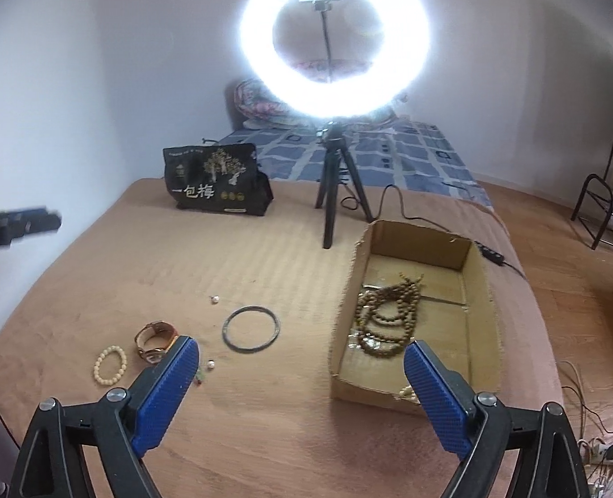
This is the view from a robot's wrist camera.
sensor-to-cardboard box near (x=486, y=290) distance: 29 centimetres.
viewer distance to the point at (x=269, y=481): 18 centimetres.
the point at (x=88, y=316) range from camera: 33 centimetres.
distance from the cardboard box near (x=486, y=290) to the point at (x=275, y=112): 113 centimetres.
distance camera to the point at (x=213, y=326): 33 centimetres.
